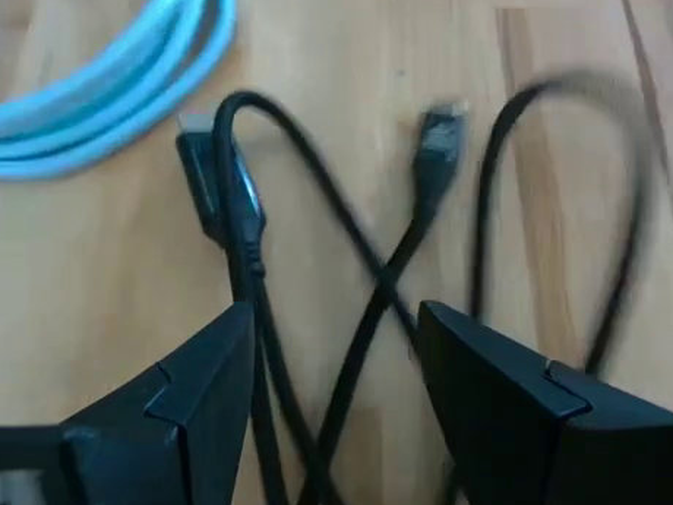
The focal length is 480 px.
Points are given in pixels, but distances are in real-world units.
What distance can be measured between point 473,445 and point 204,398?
0.158 feet

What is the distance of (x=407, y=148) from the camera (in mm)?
158

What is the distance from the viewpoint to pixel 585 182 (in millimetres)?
153

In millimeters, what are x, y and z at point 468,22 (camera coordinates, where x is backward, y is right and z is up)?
(-173, 47, 82)

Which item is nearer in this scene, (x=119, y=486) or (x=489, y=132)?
(x=119, y=486)

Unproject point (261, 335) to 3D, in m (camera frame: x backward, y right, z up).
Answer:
(-0.135, -0.022, -0.024)

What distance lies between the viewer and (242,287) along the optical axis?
0.429ft

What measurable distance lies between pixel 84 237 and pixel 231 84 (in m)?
0.073

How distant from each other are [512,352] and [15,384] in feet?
0.455

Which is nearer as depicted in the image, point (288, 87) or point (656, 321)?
point (656, 321)

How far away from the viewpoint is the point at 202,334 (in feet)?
0.281

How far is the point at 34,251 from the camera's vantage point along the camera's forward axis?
0.150 meters

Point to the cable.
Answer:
(326, 280)

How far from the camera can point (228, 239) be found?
134 mm

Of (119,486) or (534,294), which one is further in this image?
(534,294)

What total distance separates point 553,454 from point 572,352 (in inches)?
3.18

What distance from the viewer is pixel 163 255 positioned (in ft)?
0.486

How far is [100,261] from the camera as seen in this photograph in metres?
0.148
